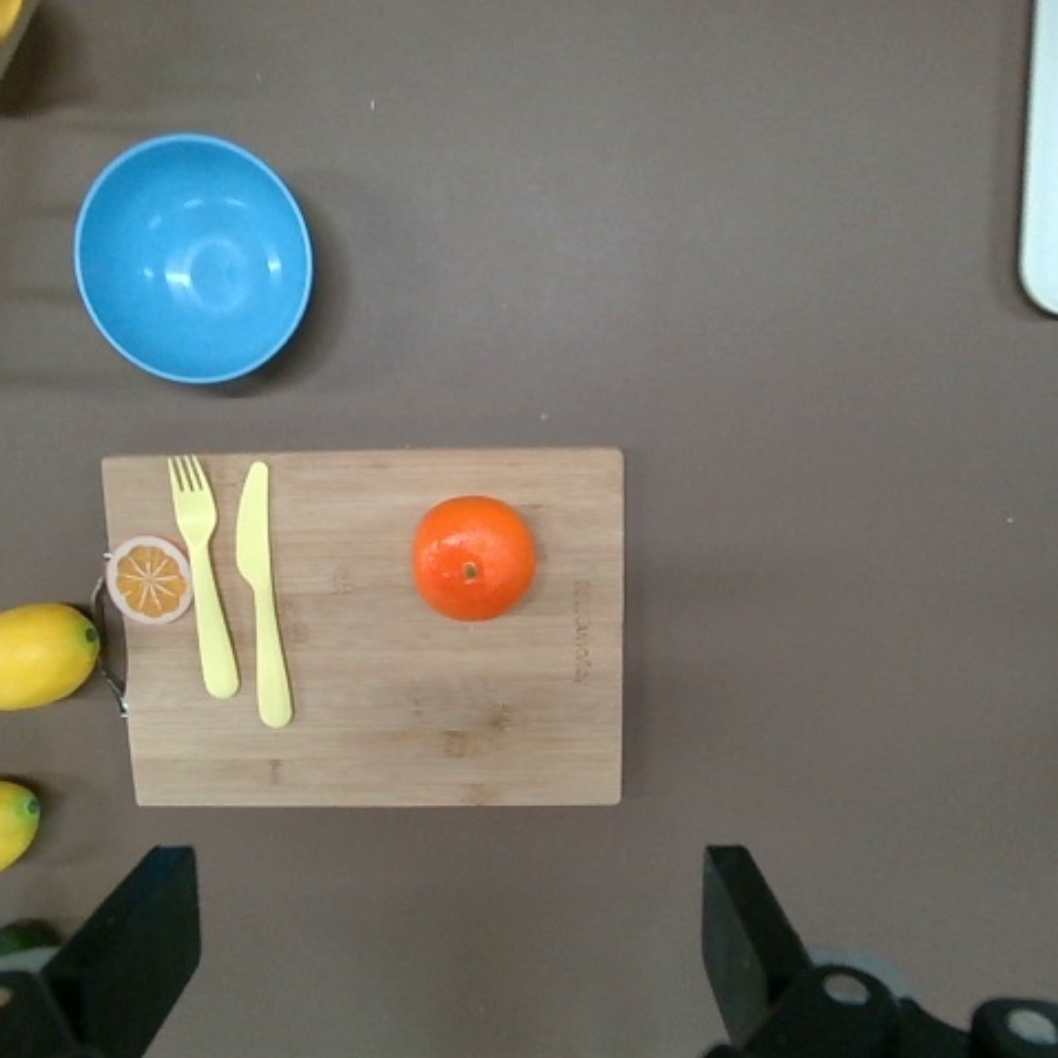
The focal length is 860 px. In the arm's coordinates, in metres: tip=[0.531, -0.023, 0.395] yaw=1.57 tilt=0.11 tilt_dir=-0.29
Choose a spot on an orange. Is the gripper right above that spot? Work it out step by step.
Orange: pixel (472, 547)
Spot straight below the gripper: (508, 533)
Offset right in the picture ≈ -0.021 m
Offset up in the picture ≈ -0.006 m
Picture right, in the arm's axes = (cos(yaw), sin(yaw)) = (cos(1.57), sin(1.57)) = (0.001, 1.000)
Picture up, in the arm's axes = (-sin(yaw), cos(yaw)) = (-1.000, 0.001)
Move = offset right × picture right + offset up × picture up = -0.021 × (0.001, 1.000) + (-0.006) × (-1.000, 0.001) = (0.006, -0.021) m
New position = tip + move = (0.531, -0.023) + (0.006, -0.021) = (0.537, -0.044) m
Length of the move = √(0.006² + (-0.021)²) = 0.022 m
Lined up (within 0.02 m)? 0.022 ≥ 0.02, so no
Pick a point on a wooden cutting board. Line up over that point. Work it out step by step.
Wooden cutting board: pixel (423, 707)
Spot straight below the gripper: (508, 533)
Offset right in the picture ≈ -0.060 m
Offset up in the picture ≈ -0.124 m
Picture right, in the arm's axes = (cos(yaw), sin(yaw)) = (cos(1.57), sin(1.57)) = (0.001, 1.000)
Picture up, in the arm's axes = (-sin(yaw), cos(yaw)) = (-1.000, 0.001)
Move = offset right × picture right + offset up × picture up = -0.060 × (0.001, 1.000) + (-0.124) × (-1.000, 0.001) = (0.124, -0.060) m
New position = tip + move = (0.531, -0.023) + (0.124, -0.060) = (0.655, -0.083) m
Length of the move = √(0.124² + (-0.060)²) = 0.138 m
Lined up already (within 0.02 m)? 0.138 ≥ 0.02, so no
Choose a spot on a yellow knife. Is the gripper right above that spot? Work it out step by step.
Yellow knife: pixel (251, 530)
Spot straight below the gripper: (508, 533)
Offset right in the picture ≈ -0.166 m
Offset up in the picture ≈ -0.004 m
Picture right, in the arm's axes = (cos(yaw), sin(yaw)) = (cos(1.57), sin(1.57)) = (0.001, 1.000)
Picture up, in the arm's axes = (-sin(yaw), cos(yaw)) = (-1.000, 0.001)
Move = offset right × picture right + offset up × picture up = -0.166 × (0.001, 1.000) + (-0.004) × (-1.000, 0.001) = (0.004, -0.166) m
New position = tip + move = (0.531, -0.023) + (0.004, -0.166) = (0.535, -0.189) m
Length of the move = √(0.004² + (-0.166)²) = 0.166 m
Lined up (within 0.02 m)? 0.166 ≥ 0.02, so no
